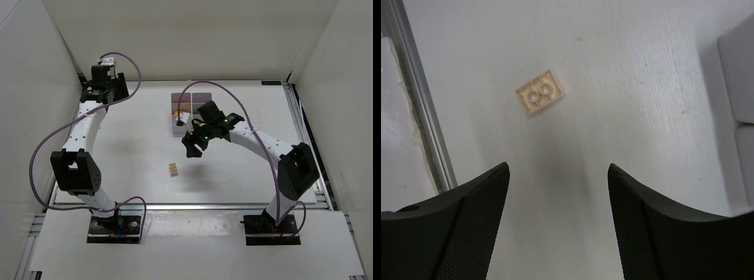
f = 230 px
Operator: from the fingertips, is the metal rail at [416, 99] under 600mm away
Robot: Yep
